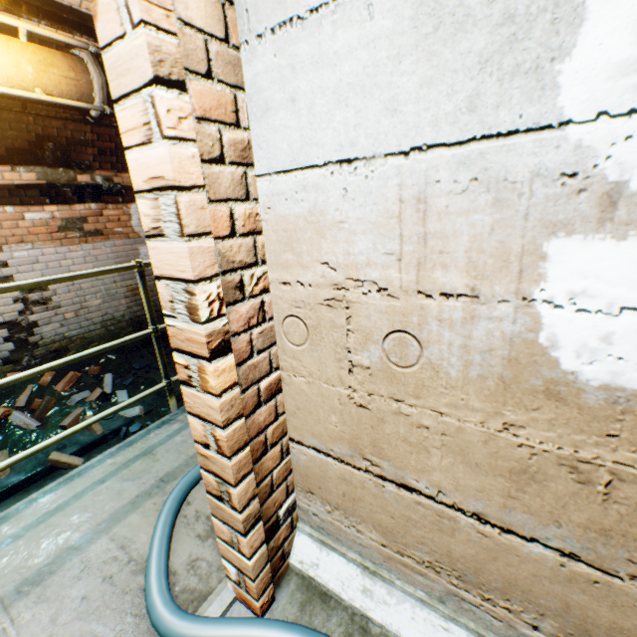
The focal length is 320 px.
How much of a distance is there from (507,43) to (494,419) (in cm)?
80

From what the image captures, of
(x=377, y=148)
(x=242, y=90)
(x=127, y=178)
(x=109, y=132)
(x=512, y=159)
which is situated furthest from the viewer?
(x=127, y=178)

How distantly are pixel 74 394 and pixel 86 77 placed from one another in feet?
12.3

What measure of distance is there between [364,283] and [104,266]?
211 inches

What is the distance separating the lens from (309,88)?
810 millimetres

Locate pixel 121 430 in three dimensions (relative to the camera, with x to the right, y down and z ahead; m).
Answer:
(-2.41, 1.38, 3.91)

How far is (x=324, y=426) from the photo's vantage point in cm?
116

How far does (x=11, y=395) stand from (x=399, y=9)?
18.0 ft

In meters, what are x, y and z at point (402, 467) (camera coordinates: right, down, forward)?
(0.27, 0.47, 1.02)

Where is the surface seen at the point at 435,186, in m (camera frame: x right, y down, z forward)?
(0.26, -0.30, 0.72)

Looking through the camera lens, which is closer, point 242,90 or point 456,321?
point 456,321

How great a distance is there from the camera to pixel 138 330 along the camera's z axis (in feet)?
18.1

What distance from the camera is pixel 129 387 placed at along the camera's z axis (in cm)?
464

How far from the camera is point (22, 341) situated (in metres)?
4.22

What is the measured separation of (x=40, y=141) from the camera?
156 inches

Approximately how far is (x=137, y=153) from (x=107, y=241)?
5079mm

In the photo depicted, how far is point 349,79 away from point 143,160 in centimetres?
53

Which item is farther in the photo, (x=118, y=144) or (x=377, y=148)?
(x=118, y=144)

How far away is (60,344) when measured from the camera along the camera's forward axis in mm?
4582

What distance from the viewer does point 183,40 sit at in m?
0.75

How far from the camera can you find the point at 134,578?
142 centimetres

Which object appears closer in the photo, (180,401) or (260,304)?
(260,304)

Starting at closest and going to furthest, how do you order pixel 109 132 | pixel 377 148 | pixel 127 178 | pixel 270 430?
pixel 377 148, pixel 270 430, pixel 109 132, pixel 127 178
